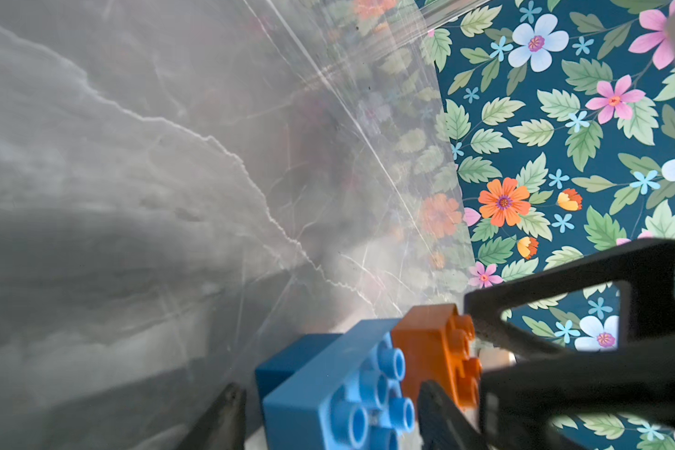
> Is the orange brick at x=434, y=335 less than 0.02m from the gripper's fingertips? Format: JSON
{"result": false}
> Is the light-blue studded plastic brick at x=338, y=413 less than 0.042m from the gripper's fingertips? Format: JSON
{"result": true}
